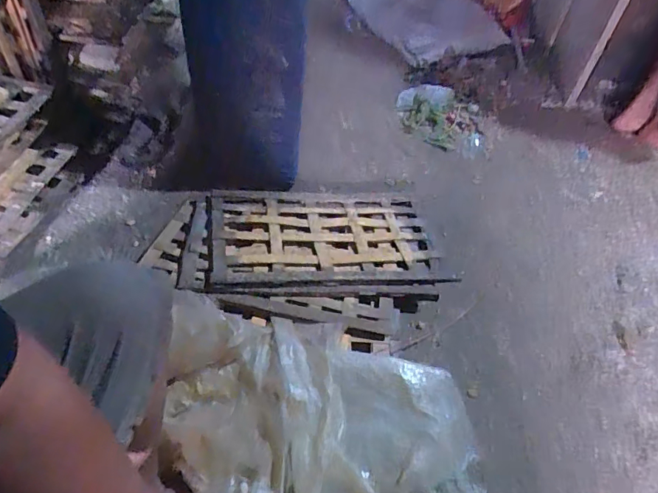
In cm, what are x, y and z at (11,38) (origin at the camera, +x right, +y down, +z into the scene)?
(-68.0, -44.5, 97.7)

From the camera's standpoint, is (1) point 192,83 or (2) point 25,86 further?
(1) point 192,83

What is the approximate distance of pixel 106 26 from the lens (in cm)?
105.6

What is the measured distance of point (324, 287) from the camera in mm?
940

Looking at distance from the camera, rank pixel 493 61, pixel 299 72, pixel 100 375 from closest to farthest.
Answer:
pixel 100 375 → pixel 299 72 → pixel 493 61

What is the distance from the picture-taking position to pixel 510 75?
181.5 cm

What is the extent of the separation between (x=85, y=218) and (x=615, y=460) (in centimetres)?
119.2

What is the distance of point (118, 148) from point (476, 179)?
0.960 meters

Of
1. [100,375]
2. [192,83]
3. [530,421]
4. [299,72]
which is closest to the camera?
[100,375]

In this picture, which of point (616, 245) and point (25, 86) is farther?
point (616, 245)

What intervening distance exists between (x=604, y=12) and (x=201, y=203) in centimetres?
144.9

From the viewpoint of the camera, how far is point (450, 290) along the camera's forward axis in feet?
3.277

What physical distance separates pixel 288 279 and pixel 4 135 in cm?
60.2

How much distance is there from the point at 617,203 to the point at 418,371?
0.870 meters

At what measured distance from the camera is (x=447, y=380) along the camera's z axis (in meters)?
0.847

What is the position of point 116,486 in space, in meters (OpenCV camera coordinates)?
(-0.173, 0.196, 0.374)

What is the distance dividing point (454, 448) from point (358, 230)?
0.507 m

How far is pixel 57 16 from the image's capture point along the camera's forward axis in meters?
1.028

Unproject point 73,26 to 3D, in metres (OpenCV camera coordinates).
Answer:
(-0.580, -0.500, 1.040)

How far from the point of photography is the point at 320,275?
94.6 centimetres

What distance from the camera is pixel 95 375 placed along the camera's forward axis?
42.8 centimetres

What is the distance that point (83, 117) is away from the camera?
1149 millimetres
